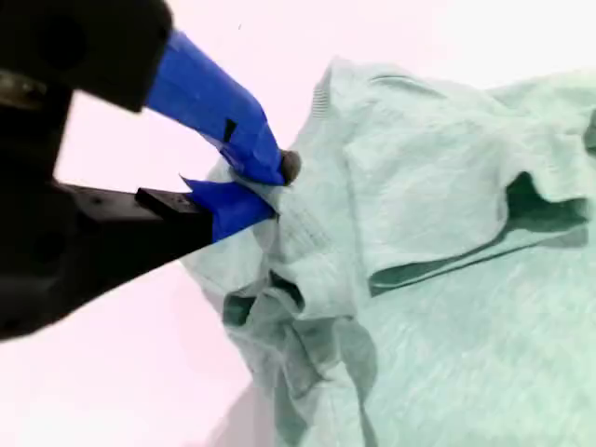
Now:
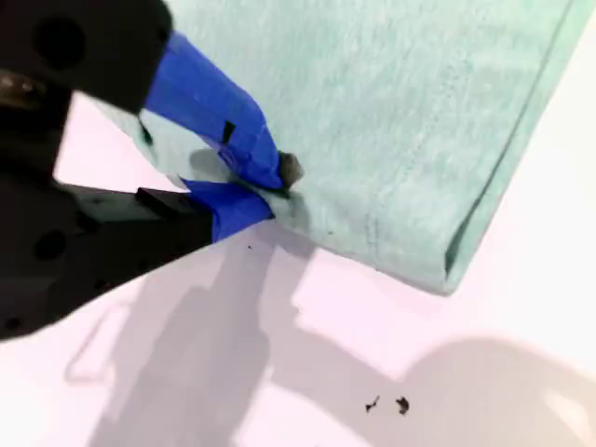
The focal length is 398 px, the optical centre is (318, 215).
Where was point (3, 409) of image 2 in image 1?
out of view
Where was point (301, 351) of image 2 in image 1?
out of view
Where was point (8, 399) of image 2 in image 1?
out of view
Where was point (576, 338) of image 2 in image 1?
out of view
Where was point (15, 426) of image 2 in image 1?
out of view
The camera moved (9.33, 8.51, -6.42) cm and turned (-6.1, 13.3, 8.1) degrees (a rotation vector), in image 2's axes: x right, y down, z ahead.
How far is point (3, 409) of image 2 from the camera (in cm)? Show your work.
Same point in image 1: out of view, so can't triangulate
Depth ~ 16.3 cm
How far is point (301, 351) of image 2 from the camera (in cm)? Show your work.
Same point in image 1: out of view, so can't triangulate
Depth ~ 11.0 cm
